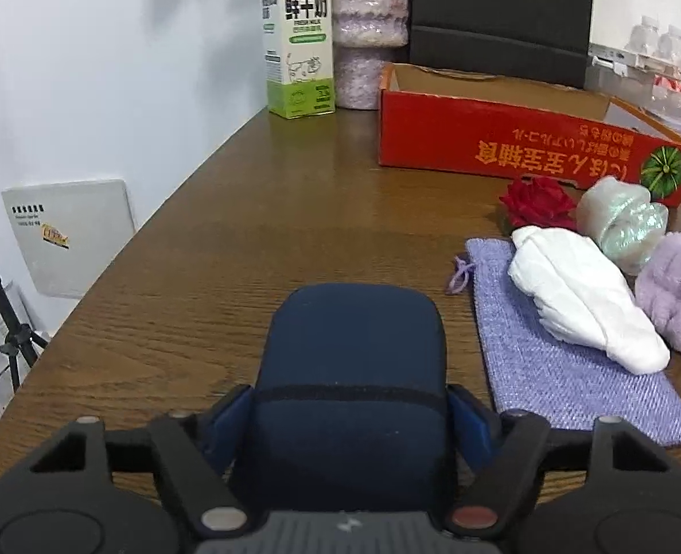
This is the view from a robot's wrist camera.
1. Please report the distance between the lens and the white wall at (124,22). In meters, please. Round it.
0.61 m.
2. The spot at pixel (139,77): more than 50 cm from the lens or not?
Yes.
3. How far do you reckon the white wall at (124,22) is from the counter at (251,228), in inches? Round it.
25 in.
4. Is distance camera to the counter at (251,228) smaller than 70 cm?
Yes.
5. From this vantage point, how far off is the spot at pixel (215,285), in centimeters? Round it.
24 cm.
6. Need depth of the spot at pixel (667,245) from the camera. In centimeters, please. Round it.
18 cm.
